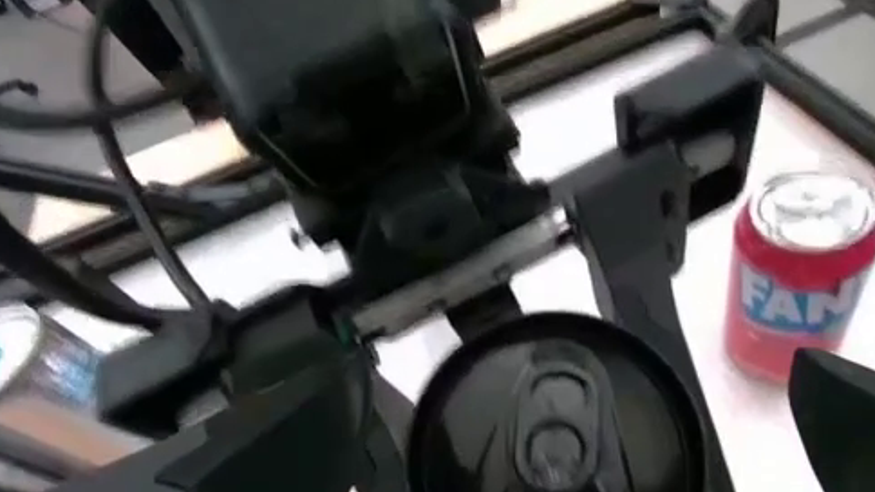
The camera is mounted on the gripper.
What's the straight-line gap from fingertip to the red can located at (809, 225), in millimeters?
199 mm
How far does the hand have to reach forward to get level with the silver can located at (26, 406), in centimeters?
10.4 cm
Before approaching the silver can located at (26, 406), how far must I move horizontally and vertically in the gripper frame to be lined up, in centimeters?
Left by 20.9 cm, down by 7.1 cm
